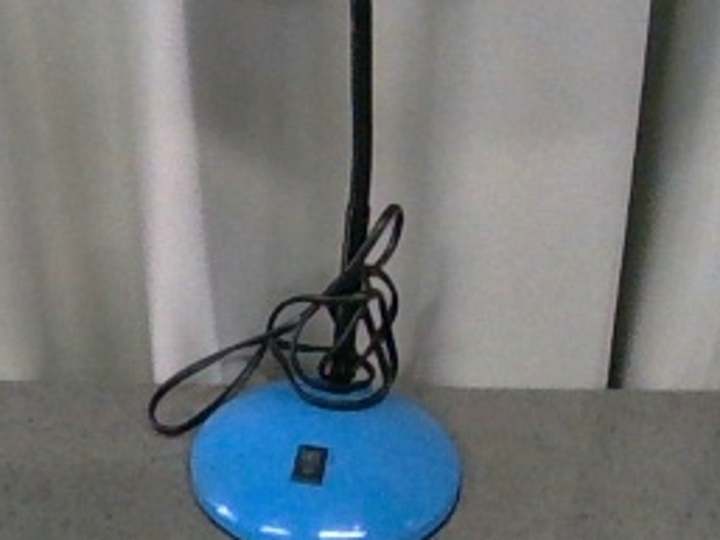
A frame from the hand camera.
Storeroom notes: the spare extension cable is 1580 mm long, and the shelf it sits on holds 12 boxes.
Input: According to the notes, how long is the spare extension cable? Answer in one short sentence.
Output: The spare extension cable is 1580 mm long.
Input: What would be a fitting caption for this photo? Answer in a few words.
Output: Blue lamp with a tangled cord
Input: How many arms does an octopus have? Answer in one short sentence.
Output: An octopus has eight arms.
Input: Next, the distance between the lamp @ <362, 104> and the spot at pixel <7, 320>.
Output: 25.3 centimeters
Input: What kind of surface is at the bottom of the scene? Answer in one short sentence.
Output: It is a flat, grey, speckled surface.
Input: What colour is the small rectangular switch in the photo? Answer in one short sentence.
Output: The switch is black.
